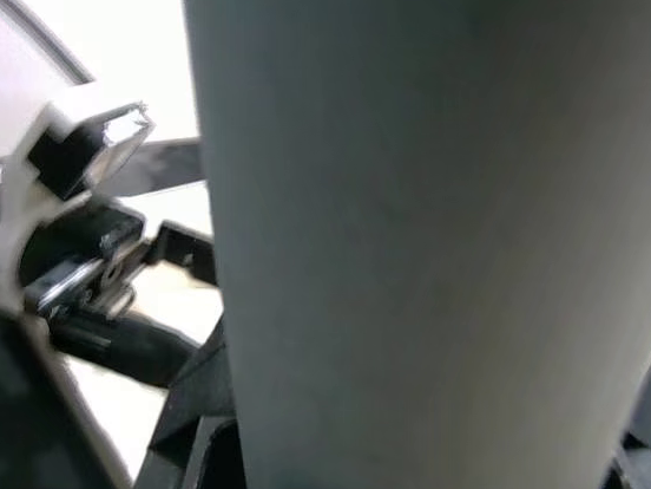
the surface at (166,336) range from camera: 19 centimetres
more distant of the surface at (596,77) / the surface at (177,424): The surface at (177,424)
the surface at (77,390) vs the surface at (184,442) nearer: The surface at (184,442)
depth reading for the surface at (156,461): 6 centimetres
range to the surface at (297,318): 5 centimetres
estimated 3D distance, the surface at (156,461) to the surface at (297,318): 3 centimetres
